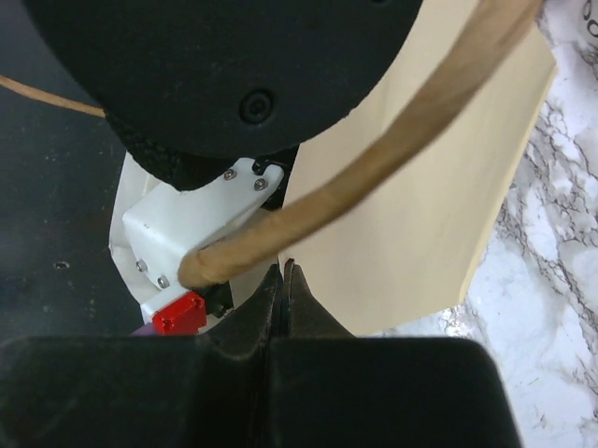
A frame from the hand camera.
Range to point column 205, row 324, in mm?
149 mm
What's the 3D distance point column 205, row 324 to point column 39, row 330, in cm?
50.8 cm
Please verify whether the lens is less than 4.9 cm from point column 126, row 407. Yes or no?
yes
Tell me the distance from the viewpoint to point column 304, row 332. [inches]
3.2 in
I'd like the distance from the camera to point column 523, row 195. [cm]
37.7 cm
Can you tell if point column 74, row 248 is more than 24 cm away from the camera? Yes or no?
yes
